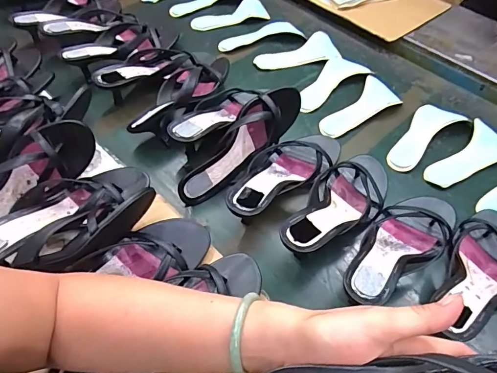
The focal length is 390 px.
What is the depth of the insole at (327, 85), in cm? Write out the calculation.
Edge pixels: (300, 111), (367, 67)
Physical size ≈ 15.4 cm
Size in the image = √((367 − 300)² + (111 − 67)²) = 80 px
Distance from the camera = focal length × physical size ÷ size in the image = 390 × 15.4 ÷ 80 = 75.1 cm
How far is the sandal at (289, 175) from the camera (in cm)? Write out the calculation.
Edge pixels: (227, 207), (337, 140)
Physical size ≈ 19.3 cm
Size in the image = √((337 − 227)² + (207 − 140)²) = 129 px
Distance from the camera = focal length × physical size ÷ size in the image = 390 × 19.3 ÷ 129 = 58.3 cm
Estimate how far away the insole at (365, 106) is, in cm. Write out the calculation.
Edge pixels: (319, 130), (391, 90)
Physical size ≈ 14.9 cm
Size in the image = √((391 − 319)² + (130 − 90)²) = 82 px
Distance from the camera = focal length × physical size ÷ size in the image = 390 × 14.9 ÷ 82 = 70.9 cm
